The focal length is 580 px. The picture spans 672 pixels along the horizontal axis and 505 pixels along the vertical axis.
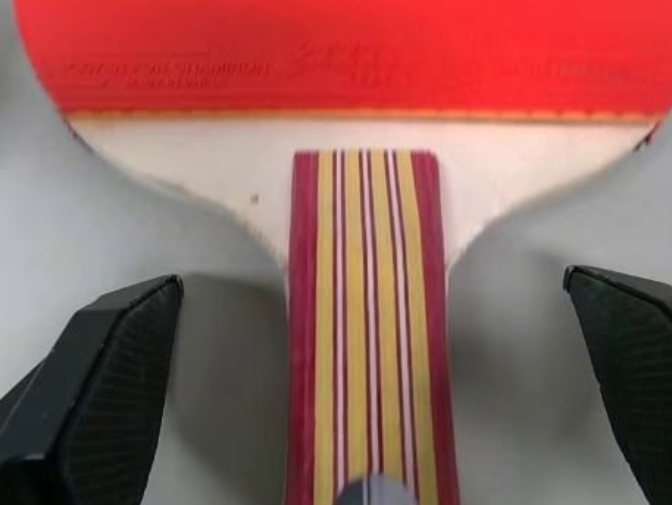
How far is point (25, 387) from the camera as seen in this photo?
65 millimetres

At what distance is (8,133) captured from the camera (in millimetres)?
115

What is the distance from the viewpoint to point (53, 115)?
0.117m

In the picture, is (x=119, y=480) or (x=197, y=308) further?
(x=197, y=308)

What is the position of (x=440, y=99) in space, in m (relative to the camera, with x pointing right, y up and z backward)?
(0.019, 0.028, -0.108)

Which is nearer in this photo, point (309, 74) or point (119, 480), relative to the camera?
point (119, 480)

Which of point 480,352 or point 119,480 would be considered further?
point 480,352

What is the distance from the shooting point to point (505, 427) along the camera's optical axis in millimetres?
101

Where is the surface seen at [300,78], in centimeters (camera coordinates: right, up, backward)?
(-0.7, 3.2, -10.7)

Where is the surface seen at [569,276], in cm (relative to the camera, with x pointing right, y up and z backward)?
(4.1, -0.4, -10.4)

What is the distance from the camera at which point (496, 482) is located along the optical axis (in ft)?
0.318

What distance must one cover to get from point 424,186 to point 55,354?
6.3 centimetres

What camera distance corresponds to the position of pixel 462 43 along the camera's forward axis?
0.111 m

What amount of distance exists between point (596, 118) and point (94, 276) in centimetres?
9.9

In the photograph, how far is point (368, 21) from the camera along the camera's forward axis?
111 mm

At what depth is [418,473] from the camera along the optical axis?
3.07 inches

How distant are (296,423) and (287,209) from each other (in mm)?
35

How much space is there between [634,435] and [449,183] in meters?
0.048

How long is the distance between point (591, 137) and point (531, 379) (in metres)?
0.046

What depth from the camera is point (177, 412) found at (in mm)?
100

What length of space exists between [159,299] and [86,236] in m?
0.033
